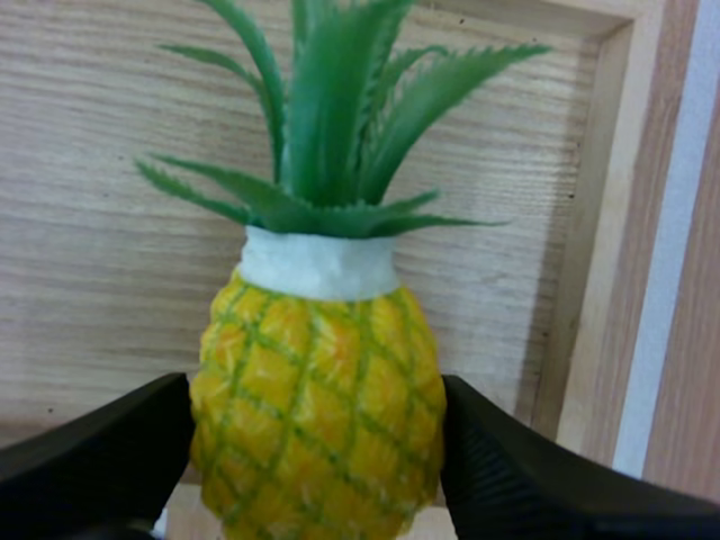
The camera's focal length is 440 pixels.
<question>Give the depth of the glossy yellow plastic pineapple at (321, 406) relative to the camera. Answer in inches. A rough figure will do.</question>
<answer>3 in.</answer>
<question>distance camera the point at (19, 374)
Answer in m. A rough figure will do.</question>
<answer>0.13 m.</answer>
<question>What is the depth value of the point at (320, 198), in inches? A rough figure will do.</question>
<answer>3 in.</answer>
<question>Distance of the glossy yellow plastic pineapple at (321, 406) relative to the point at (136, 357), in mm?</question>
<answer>83 mm.</answer>
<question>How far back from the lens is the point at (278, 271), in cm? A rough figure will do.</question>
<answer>8 cm.</answer>
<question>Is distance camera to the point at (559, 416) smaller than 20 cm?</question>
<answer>Yes.</answer>
